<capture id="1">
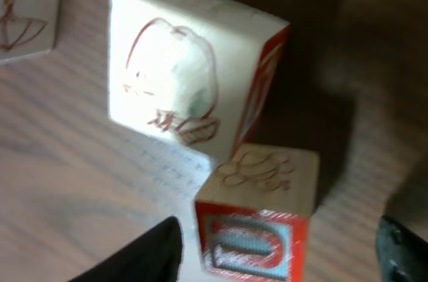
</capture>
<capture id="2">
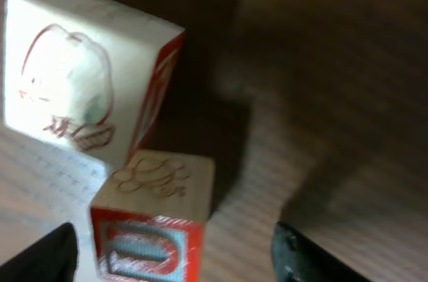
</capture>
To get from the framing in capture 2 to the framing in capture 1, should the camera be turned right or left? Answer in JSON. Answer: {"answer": "left"}
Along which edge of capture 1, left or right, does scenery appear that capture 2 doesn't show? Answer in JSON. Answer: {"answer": "left"}
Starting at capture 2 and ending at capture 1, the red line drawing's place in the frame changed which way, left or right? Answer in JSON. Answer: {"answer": "right"}
